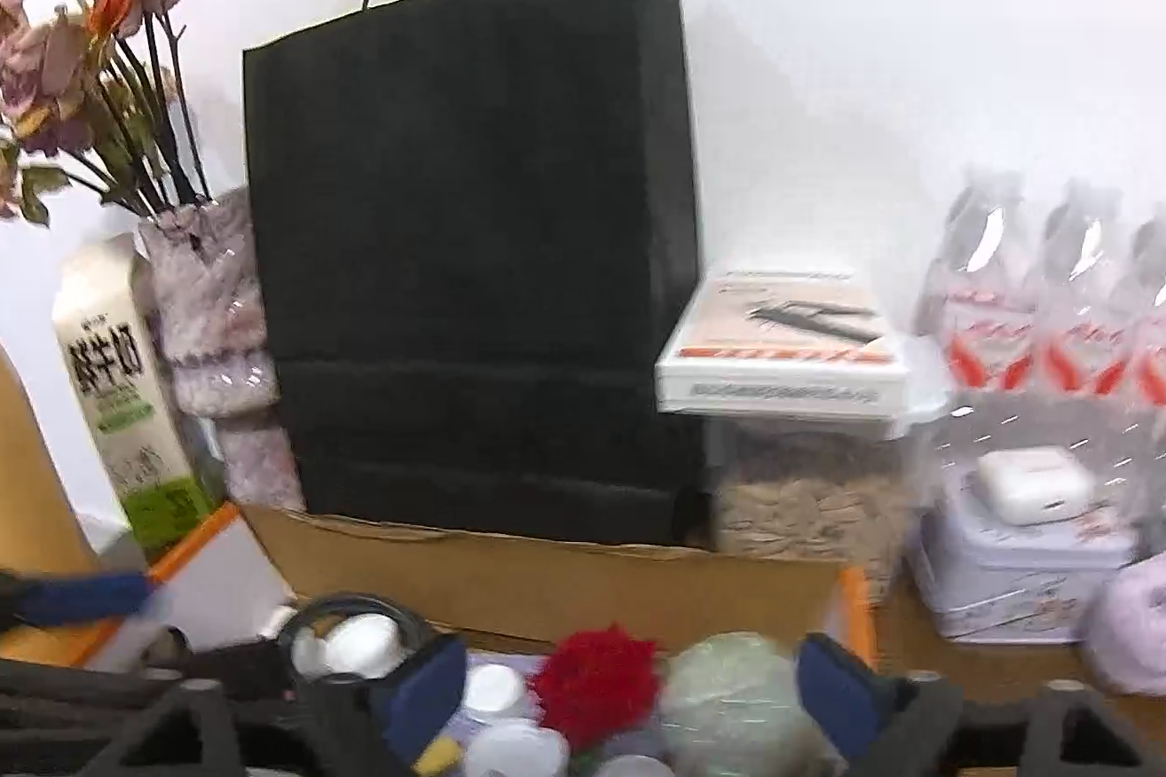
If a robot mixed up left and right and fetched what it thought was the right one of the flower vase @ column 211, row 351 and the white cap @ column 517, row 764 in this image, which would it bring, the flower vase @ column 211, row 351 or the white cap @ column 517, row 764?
the flower vase
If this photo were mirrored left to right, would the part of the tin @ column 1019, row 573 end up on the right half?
no
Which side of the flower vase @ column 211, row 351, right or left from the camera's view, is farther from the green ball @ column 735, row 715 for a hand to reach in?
left
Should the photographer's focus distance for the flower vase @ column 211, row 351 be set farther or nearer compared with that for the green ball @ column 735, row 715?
farther
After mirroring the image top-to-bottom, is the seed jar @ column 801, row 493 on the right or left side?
right
